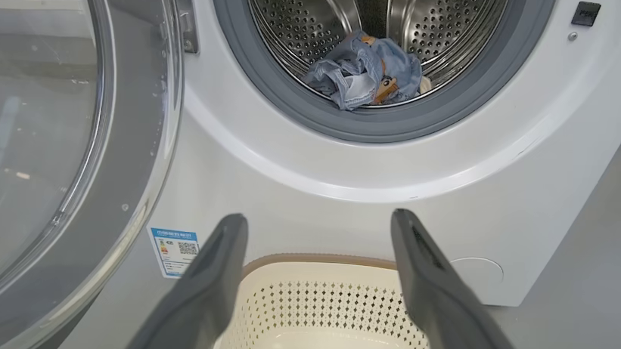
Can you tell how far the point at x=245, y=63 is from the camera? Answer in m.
About 0.389 metres
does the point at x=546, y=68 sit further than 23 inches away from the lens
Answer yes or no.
No
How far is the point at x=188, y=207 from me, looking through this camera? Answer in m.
About 0.495 metres
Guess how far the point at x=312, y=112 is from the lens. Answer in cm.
About 42.1 centimetres
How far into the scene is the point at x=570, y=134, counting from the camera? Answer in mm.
About 384 millimetres
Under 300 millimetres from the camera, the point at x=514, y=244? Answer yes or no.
No
